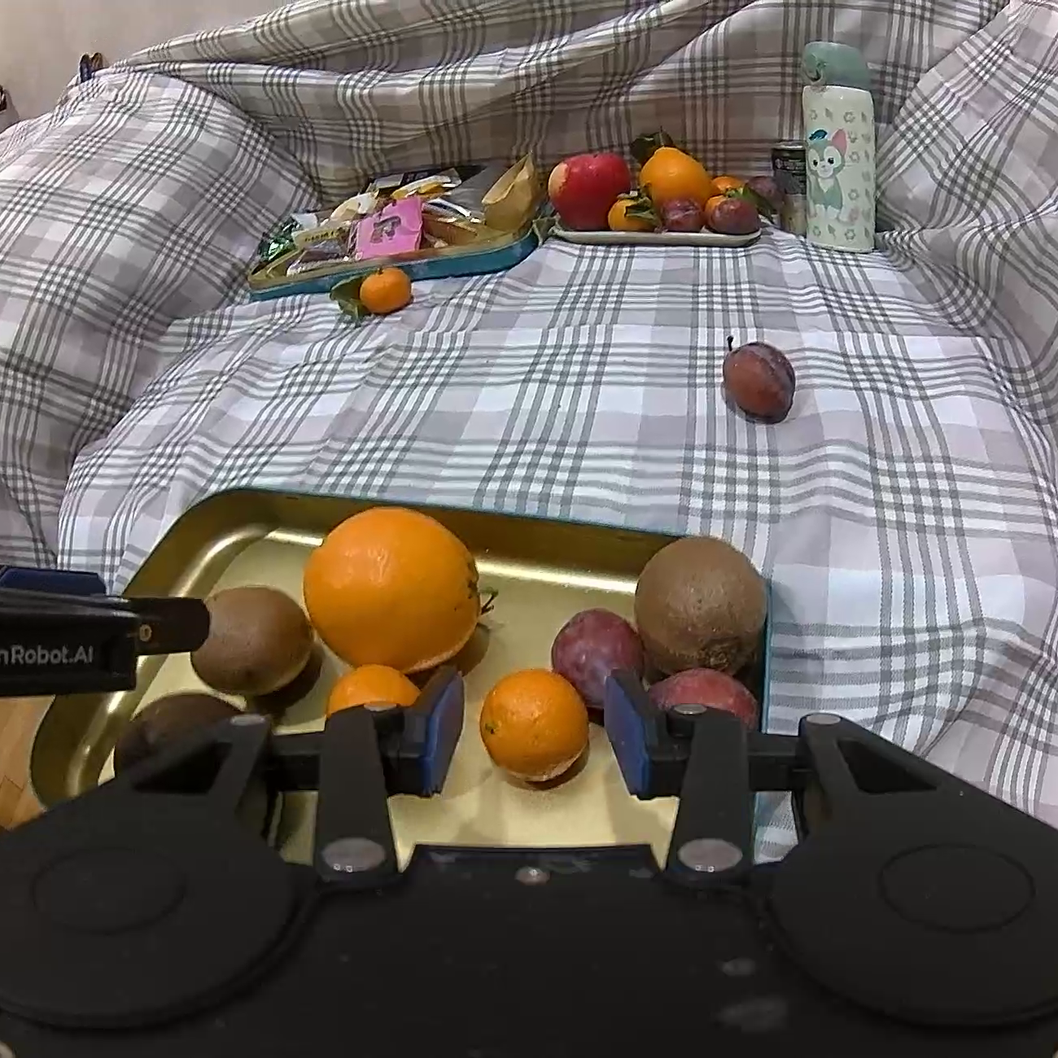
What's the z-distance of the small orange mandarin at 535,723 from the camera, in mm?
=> Somewhere near 204 mm.
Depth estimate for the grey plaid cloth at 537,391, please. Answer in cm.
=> It's about 35.6 cm away.
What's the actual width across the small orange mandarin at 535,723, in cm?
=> It measures about 3.9 cm.
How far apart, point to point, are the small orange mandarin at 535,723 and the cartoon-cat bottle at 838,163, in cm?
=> 49.2 cm
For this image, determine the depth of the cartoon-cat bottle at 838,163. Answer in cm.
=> Estimated at 39.4 cm.
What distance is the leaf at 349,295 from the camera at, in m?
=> Depth: 0.475 m.
